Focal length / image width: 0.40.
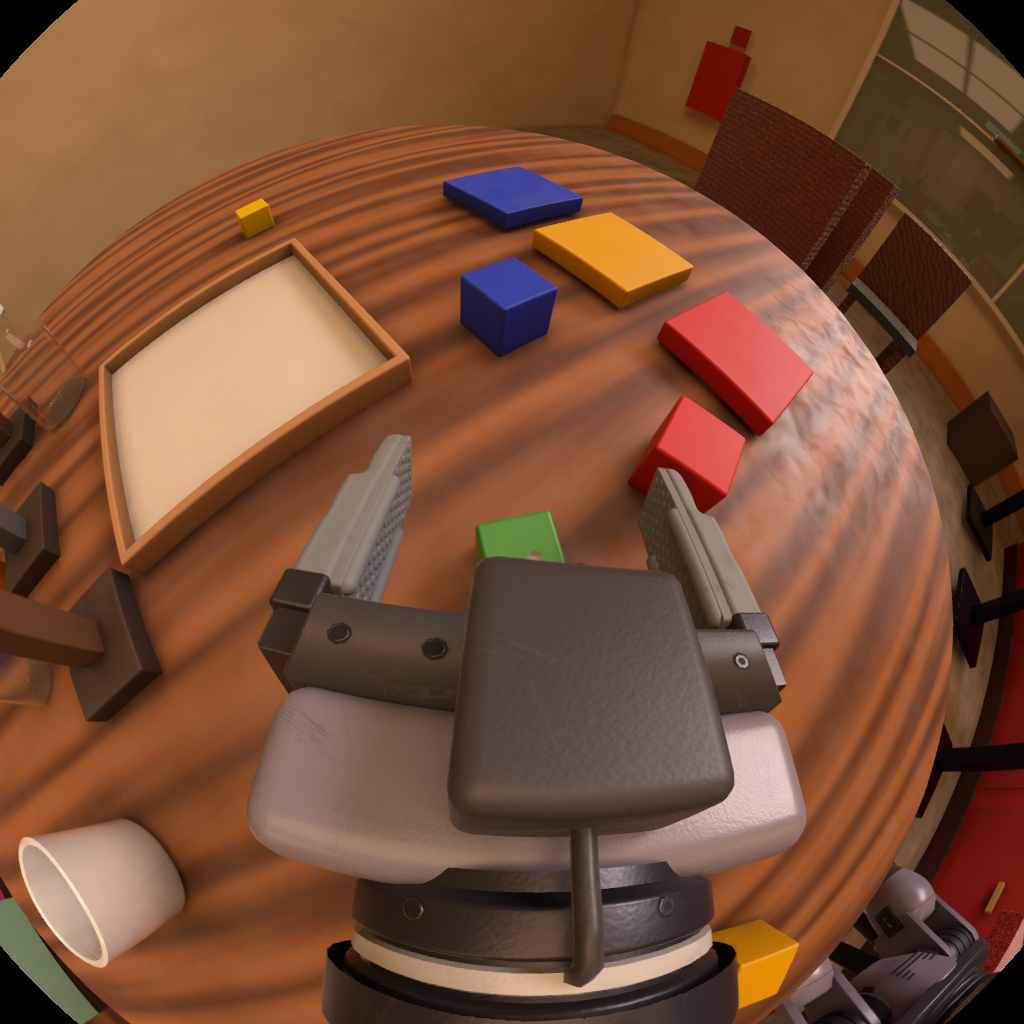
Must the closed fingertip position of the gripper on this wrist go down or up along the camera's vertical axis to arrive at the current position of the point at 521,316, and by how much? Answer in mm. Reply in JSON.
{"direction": "up", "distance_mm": 105}

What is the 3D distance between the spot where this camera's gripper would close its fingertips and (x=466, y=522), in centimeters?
5.8

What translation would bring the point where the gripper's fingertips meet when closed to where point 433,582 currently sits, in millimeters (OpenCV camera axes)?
(-46, 46, 33)

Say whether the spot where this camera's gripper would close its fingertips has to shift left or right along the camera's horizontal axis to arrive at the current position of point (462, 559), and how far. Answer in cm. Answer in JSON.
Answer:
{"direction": "left", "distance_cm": 3.2}

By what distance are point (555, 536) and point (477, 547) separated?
3.6cm

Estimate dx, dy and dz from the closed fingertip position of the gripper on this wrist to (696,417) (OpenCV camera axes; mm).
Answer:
(88, -37, 35)

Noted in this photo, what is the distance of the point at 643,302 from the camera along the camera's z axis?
0.950 ft

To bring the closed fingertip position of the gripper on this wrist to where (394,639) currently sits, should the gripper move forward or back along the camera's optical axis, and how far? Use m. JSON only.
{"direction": "back", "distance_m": 0.090}

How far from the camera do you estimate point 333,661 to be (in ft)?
0.202

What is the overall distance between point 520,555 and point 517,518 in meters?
0.017

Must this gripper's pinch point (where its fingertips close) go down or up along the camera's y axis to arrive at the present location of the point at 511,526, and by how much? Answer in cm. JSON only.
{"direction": "down", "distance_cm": 1.9}

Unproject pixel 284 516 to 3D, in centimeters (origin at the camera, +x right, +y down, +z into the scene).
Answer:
(-12.2, 0.2, 19.4)

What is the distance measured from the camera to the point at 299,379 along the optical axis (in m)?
0.219

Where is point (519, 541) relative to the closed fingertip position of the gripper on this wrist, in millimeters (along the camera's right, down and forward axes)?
(-5, 25, 13)

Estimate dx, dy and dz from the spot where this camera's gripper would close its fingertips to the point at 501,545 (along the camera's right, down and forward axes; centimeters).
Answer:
(-1.2, 2.6, 1.2)

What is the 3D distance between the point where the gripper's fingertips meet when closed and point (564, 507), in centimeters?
5.9

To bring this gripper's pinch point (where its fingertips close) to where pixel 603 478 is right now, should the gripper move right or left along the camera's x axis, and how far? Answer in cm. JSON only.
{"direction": "right", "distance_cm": 4.3}

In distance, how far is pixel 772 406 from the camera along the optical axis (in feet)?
0.759

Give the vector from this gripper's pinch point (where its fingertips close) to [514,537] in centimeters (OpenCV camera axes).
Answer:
(-0.7, 2.3, 1.3)

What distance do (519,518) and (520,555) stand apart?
0.054 ft
